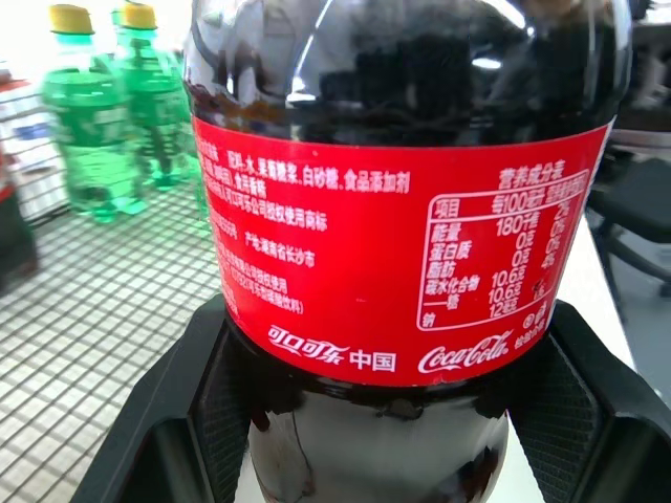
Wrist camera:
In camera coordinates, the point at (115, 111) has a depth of 0.305 metres.
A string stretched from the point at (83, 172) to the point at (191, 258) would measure 0.106 metres.
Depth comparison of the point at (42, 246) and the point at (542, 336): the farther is the point at (42, 246).
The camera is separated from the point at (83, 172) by 0.317 metres.
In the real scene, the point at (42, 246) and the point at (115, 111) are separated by 0.122 metres, point to point.
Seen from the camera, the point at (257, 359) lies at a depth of 0.066 metres.
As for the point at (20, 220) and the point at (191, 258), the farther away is the point at (191, 258).
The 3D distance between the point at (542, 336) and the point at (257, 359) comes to 0.048 metres.
